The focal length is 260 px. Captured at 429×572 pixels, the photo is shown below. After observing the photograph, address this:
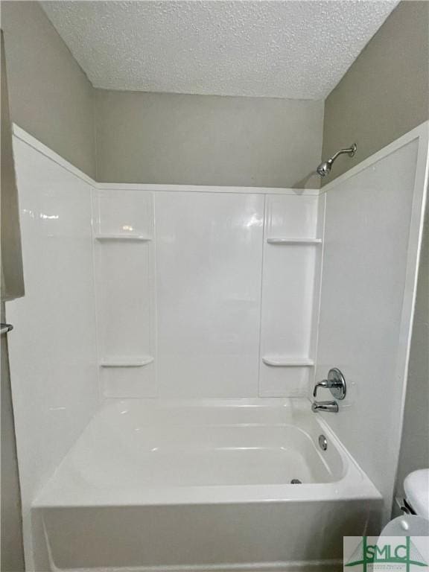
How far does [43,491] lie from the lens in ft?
3.46

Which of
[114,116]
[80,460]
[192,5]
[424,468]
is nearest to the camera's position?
[424,468]

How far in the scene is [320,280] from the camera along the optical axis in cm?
167

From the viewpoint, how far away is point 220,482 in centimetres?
152

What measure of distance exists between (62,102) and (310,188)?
141 centimetres

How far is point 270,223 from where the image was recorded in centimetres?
169

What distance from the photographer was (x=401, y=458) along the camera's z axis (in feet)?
3.17

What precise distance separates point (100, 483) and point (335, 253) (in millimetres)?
1733

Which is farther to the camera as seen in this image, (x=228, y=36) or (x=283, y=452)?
(x=283, y=452)

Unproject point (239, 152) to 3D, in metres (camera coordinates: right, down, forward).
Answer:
(0.16, -0.84, 1.66)

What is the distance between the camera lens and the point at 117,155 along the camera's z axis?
1614 millimetres

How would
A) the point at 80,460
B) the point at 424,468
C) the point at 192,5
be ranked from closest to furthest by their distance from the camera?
1. the point at 424,468
2. the point at 192,5
3. the point at 80,460

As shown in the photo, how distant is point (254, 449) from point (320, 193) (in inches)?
67.1

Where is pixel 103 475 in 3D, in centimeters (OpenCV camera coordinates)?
(-59, 101, 141)

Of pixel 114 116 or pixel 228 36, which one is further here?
pixel 114 116

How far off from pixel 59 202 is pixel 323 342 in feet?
5.24

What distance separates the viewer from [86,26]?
1.13 metres

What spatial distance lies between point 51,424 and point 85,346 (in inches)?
16.4

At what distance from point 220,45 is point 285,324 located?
5.03 ft

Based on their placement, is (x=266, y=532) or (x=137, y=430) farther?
(x=137, y=430)

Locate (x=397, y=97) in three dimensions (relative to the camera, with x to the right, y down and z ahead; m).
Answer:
(0.70, -0.72, 1.01)

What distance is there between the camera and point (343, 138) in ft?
4.66

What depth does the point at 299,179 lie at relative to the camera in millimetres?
1686
